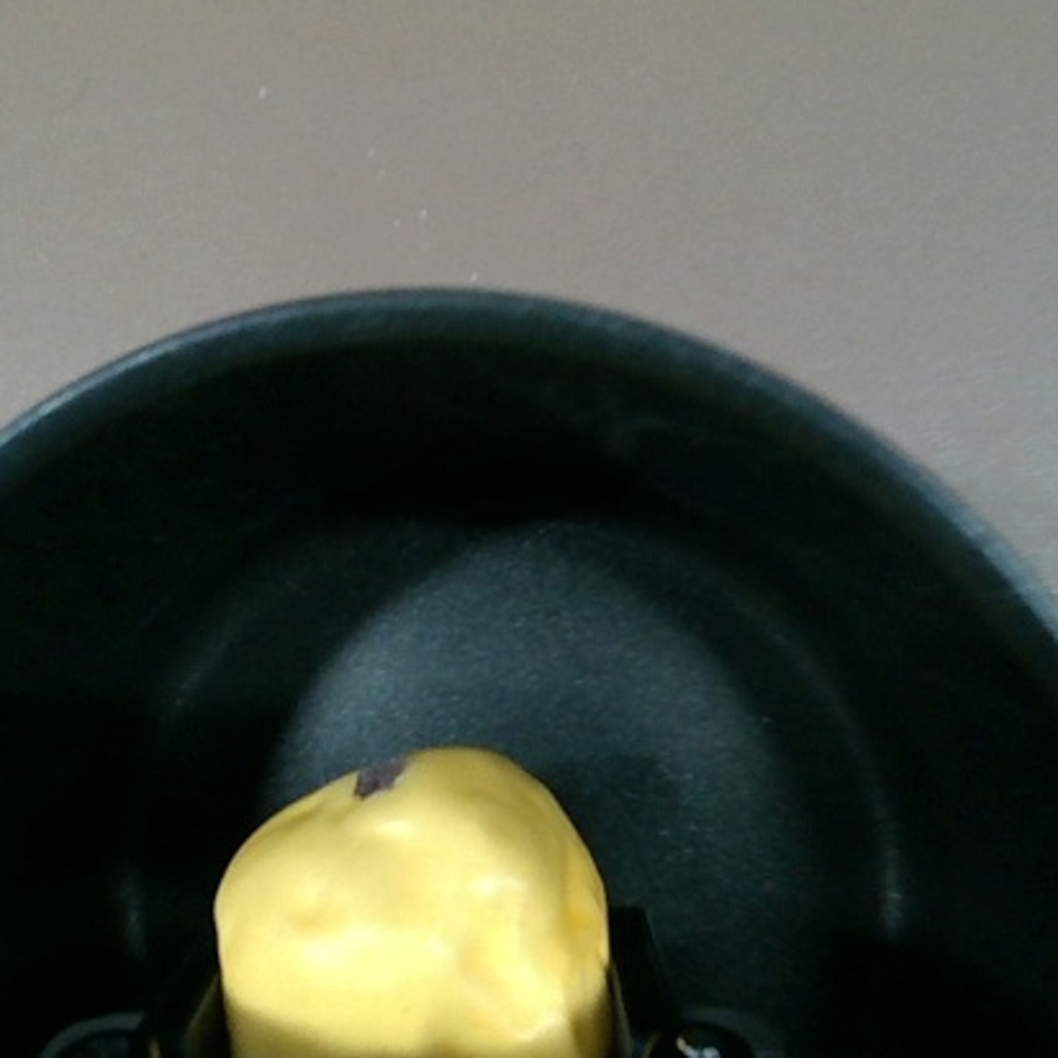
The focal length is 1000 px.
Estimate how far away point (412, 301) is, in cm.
11.1
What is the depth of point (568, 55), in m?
0.204
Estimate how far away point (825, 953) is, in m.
0.178
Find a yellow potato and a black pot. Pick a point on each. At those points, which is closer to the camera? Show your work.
Yellow potato: pixel (412, 920), depth: about 12.5 cm
Black pot: pixel (319, 537), depth: about 19.4 cm
Depths: 12.5 < 19.4
Answer: yellow potato
